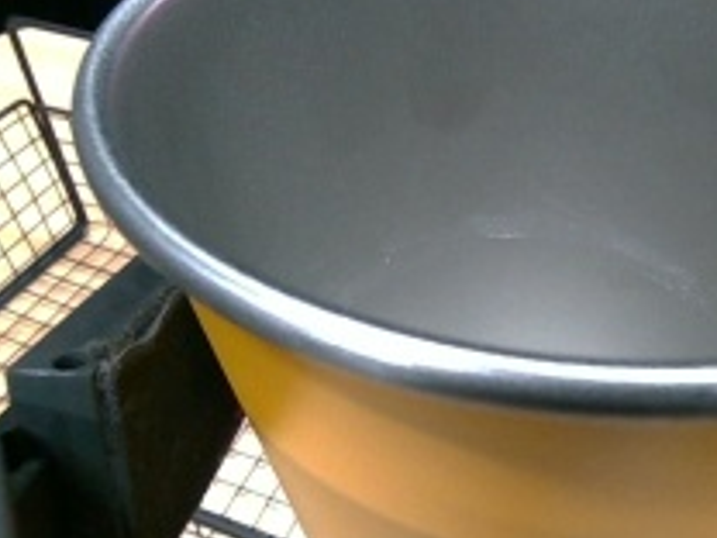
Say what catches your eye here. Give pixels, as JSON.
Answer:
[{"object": "orange cup", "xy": [553, 515]}]

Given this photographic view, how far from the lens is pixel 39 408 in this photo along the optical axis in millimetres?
70

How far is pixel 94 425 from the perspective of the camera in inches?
2.73

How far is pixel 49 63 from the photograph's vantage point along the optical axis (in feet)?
1.81

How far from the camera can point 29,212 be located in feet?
1.41

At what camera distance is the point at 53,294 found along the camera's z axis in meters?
0.38

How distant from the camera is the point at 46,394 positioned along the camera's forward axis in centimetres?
6.9
